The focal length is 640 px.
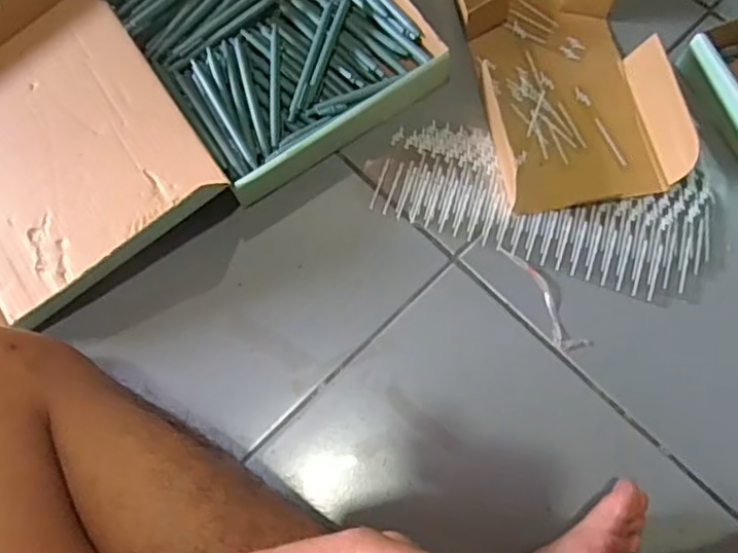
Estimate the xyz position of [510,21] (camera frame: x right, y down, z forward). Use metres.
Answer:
(0.149, -0.274, 0.679)

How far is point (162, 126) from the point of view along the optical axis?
0.603 meters

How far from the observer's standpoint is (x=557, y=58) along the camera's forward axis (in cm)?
67.2

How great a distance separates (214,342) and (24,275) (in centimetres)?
19.3

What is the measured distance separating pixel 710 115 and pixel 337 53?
381 mm

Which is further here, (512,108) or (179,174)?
(512,108)

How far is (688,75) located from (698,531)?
42.9cm

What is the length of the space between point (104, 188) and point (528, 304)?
0.413m

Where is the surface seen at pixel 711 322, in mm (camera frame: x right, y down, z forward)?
(311, 40, 605)

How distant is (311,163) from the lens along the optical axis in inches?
25.30

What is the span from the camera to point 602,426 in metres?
0.568

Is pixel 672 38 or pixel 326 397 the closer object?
pixel 326 397

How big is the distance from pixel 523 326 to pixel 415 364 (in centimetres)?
10.5

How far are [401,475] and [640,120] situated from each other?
41.4cm

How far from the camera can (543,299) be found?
0.602 metres

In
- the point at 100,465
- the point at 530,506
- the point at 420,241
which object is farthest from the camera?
the point at 420,241

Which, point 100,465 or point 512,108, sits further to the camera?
point 512,108

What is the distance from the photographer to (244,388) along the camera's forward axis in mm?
585

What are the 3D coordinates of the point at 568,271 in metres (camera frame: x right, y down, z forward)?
(0.185, -0.006, 0.611)

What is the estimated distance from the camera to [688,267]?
61.1 cm

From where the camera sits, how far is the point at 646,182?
0.629m

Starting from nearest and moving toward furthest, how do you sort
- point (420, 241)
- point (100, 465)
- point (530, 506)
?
point (100, 465), point (530, 506), point (420, 241)

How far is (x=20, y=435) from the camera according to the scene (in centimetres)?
38.4
